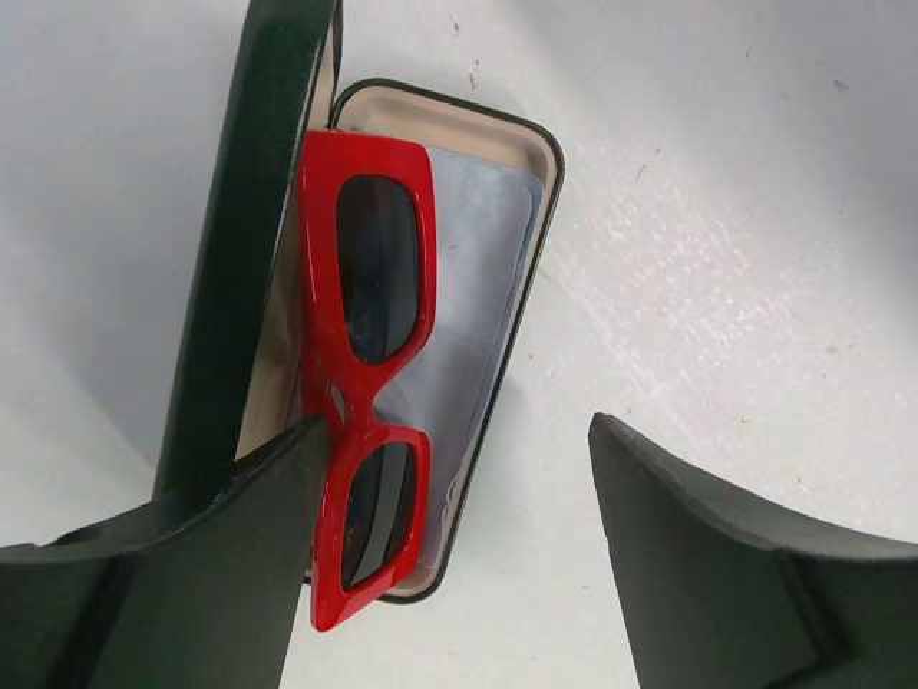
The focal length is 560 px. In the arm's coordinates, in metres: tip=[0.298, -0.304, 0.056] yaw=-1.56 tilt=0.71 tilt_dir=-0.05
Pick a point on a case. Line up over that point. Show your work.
Case: at (495, 158)
Going straight down, the gripper lands at: (453, 381)
Error right in the picture: about 0.015 m
Error up in the picture: about 0.072 m
Picture right, in the arm's axes = (cos(yaw), sin(yaw)) = (cos(-1.56), sin(-1.56)) = (0.011, -1.000)
Picture up, in the arm's axes = (-sin(yaw), cos(yaw)) = (1.000, 0.011)
Move = error right * picture right + error up * picture up = 0.015 * (0.011, -1.000) + 0.072 * (1.000, 0.011) = (0.072, -0.014) m
Goal = tip + move = (0.298, -0.304) + (0.072, -0.014) = (0.370, -0.318) m
Distance to move = sqrt(0.072^2 + (-0.014)^2) = 0.073 m
Lined up before the move (within 0.02 m)? 0.073 >= 0.02, so no
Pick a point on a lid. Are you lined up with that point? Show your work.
Lid: at (240, 319)
Going straight down, the gripper lands at: (453, 381)
Error right in the picture: about -0.039 m
Error up in the picture: about 0.032 m
Picture right, in the arm's axes = (cos(yaw), sin(yaw)) = (cos(-1.56), sin(-1.56)) = (0.011, -1.000)
Picture up, in the arm's axes = (-sin(yaw), cos(yaw)) = (1.000, 0.011)
Move = error right * picture right + error up * picture up = -0.039 * (0.011, -1.000) + 0.032 * (1.000, 0.011) = (0.032, 0.039) m
Goal = tip + move = (0.298, -0.304) + (0.032, 0.039) = (0.330, -0.265) m
Distance to move = sqrt(0.032^2 + 0.039^2) = 0.050 m
Lined up (within 0.02 m)? 0.050 >= 0.02, so no
